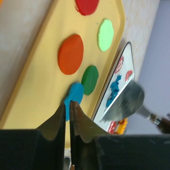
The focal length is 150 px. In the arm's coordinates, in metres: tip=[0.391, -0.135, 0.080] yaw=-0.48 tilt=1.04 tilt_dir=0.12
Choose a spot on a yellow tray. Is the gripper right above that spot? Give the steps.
Yellow tray: pixel (37, 89)
Going straight down, the gripper lands at: (29, 90)
Offset right in the image ≈ 0.013 m
Offset up in the image ≈ -0.002 m
Image right, in the arm's axes = (cos(yaw), sin(yaw)) = (cos(-0.48), sin(-0.48)) = (0.887, -0.462)
Image up, in the arm's axes = (-sin(yaw), cos(yaw)) = (0.462, 0.887)
Move = offset right × image right + offset up × image up = 0.013 × (0.887, -0.462) + (-0.002) × (0.462, 0.887) = (0.011, -0.008) m
Goal = tip + move = (0.391, -0.135) + (0.011, -0.008) = (0.402, -0.143) m
Distance to move = √(0.011² + (-0.008)²) = 0.014 m
Lined up (within 0.02 m)? 0.014 < 0.02, so yes
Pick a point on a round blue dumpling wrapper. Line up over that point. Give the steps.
Round blue dumpling wrapper: pixel (76, 92)
Going straight down, the gripper lands at: (29, 90)
Offset right in the image ≈ 0.098 m
Offset up in the image ≈ -0.036 m
Image right, in the arm's axes = (cos(yaw), sin(yaw)) = (cos(-0.48), sin(-0.48)) = (0.887, -0.462)
Image up, in the arm's axes = (-sin(yaw), cos(yaw)) = (0.462, 0.887)
Move = offset right × image right + offset up × image up = 0.098 × (0.887, -0.462) + (-0.036) × (0.462, 0.887) = (0.070, -0.077) m
Goal = tip + move = (0.391, -0.135) + (0.070, -0.077) = (0.461, -0.212) m
Distance to move = √(0.070² + (-0.077)²) = 0.104 m
Lined up before moving (within 0.02 m)? 0.104 ≥ 0.02, so no
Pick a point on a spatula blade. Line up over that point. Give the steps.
Spatula blade: pixel (125, 102)
Going straight down, the gripper lands at: (29, 90)
Offset right in the image ≈ 0.147 m
Offset up in the image ≈ -0.052 m
Image right, in the arm's axes = (cos(yaw), sin(yaw)) = (cos(-0.48), sin(-0.48)) = (0.887, -0.462)
Image up, in the arm's axes = (-sin(yaw), cos(yaw)) = (0.462, 0.887)
Move = offset right × image right + offset up × image up = 0.147 × (0.887, -0.462) + (-0.052) × (0.462, 0.887) = (0.106, -0.114) m
Goal = tip + move = (0.391, -0.135) + (0.106, -0.114) = (0.497, -0.249) m
Distance to move = √(0.106² + (-0.114)²) = 0.156 m
Lined up before moving (within 0.02 m)? 0.156 ≥ 0.02, so no
